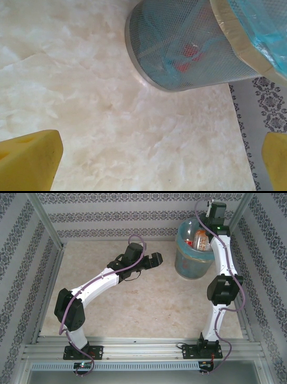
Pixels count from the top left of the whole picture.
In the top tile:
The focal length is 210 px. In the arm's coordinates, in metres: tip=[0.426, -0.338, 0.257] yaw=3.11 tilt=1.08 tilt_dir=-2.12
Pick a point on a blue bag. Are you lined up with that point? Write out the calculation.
Blue bag: pixel (269, 7)
Spot straight below the gripper: (33, 150)
Gap right in the image ≈ 0.106 m
Gap up in the image ≈ 0.119 m
Image right, in the arm's axes = (cos(yaw), sin(yaw)) = (cos(3.11), sin(3.11)) = (-1.000, 0.032)
Image up, in the arm's axes = (-sin(yaw), cos(yaw)) = (-0.032, -1.000)
Move = gap right × image right + gap up × image up = 0.106 × (-1.000, 0.032) + 0.119 × (-0.032, -1.000) = (-0.110, -0.116) m
Target = tip + move = (0.426, -0.338) + (-0.110, -0.116) = (0.316, -0.454) m
Distance to move = √((-0.110)² + (-0.116)²) = 0.160 m
Lined up (within 0.02 m)? 0.160 ≥ 0.02, so no
